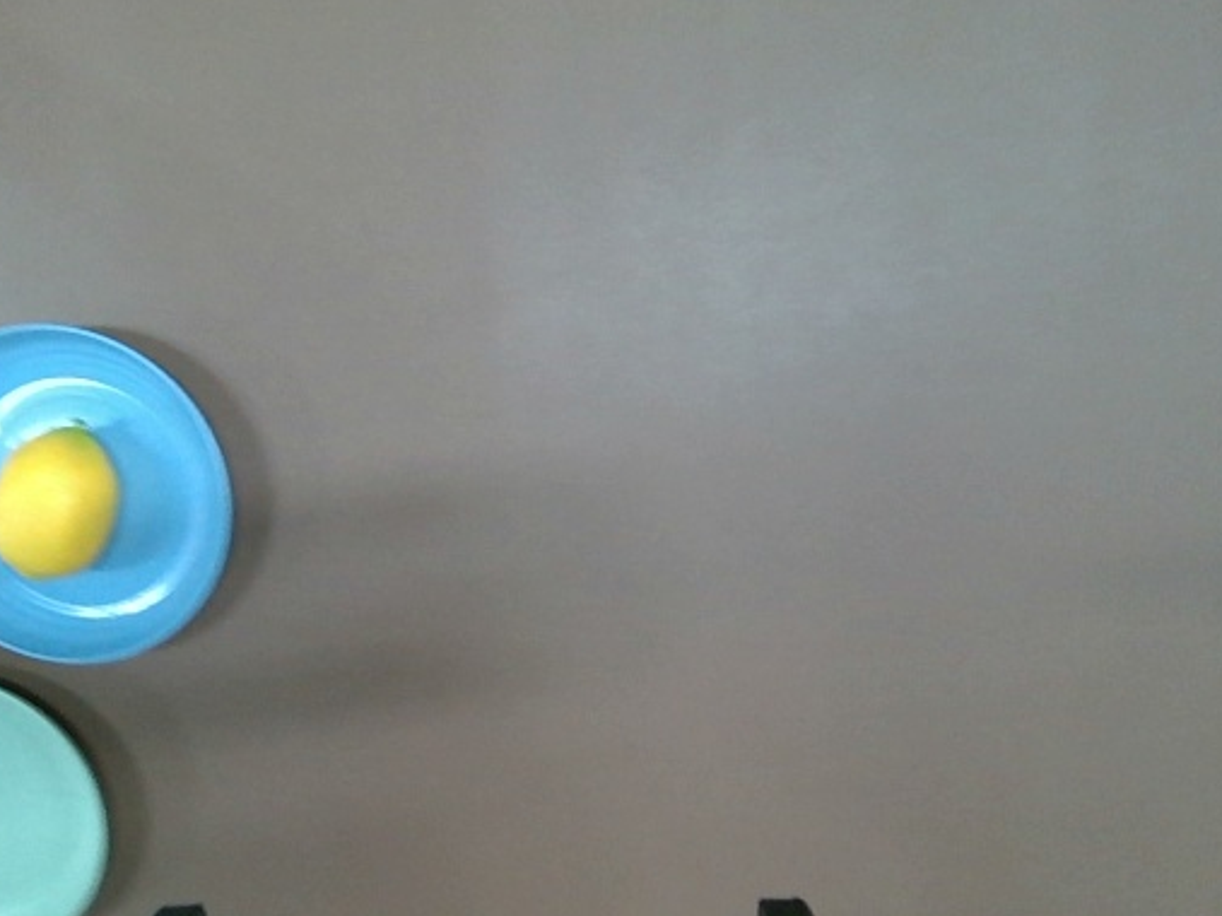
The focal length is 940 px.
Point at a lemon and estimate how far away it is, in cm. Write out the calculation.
Location: (51, 500)
Endpoints: (1, 558), (105, 454)
Size in pixels = √((105 − 1)² + (558 − 454)²) = 147 px
Actual size ≈ 7.9 cm
Distance from the camera = focal length × actual size / size in pixels = 940 × 7.9 / 147 = 50.5 cm
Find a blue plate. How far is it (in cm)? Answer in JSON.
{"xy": [136, 584], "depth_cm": 55.9}
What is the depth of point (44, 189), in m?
0.53
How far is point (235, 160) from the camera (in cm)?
52.0
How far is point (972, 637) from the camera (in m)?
0.57
